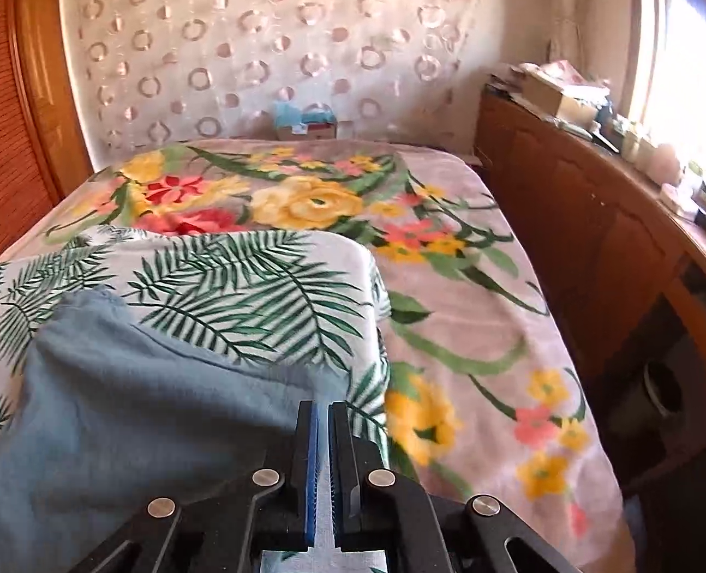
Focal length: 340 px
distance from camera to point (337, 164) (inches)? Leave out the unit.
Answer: 42
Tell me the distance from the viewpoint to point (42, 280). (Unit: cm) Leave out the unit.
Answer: 26
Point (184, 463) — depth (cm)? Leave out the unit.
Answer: 14
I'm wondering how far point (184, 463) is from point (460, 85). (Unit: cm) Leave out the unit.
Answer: 203
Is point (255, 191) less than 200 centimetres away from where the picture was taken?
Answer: yes
